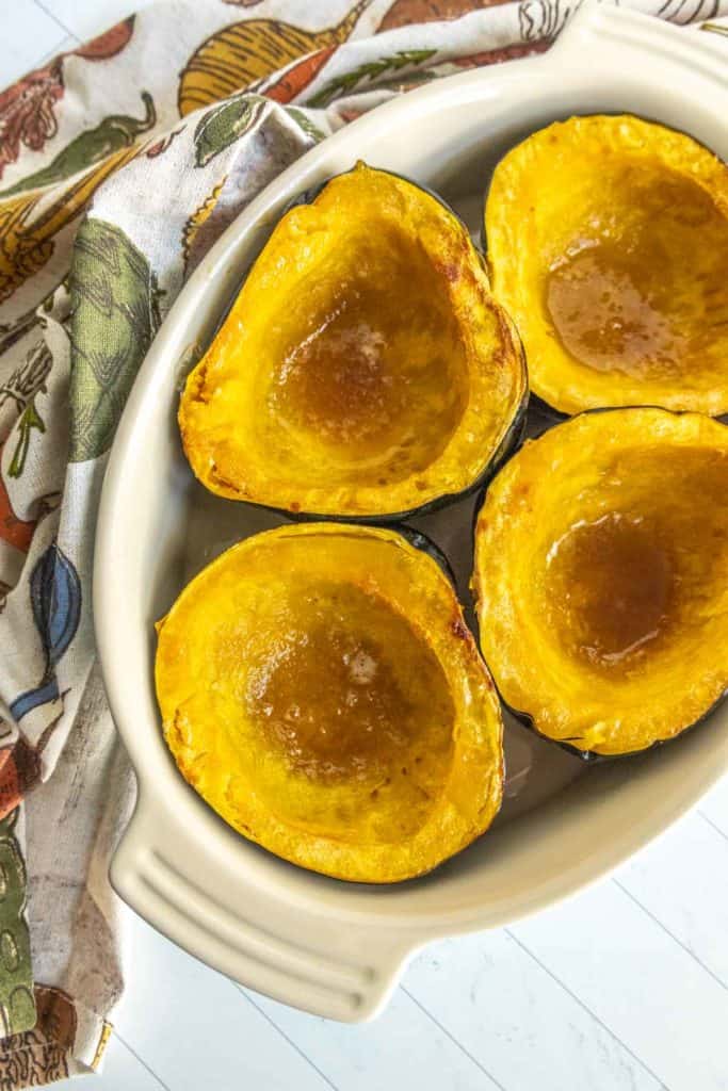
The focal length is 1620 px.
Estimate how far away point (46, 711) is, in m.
0.555
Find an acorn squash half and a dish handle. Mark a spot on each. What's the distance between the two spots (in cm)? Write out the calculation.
Acorn squash half: pixel (333, 702), depth ≈ 55.0 cm
Dish handle: pixel (255, 921), depth ≈ 52.4 cm
Difference in the image plane ≈ 7.3 cm
Depth difference = 55.0 - 52.4 = 2.6 cm
Total distance = √(difference in the image plane² + depth difference²) = √(7.3² + 2.6²) = 7.7 cm
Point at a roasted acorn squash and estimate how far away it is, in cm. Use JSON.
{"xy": [356, 360], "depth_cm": 55.1}
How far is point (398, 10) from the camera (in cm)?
59.5
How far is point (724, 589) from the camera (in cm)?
52.2
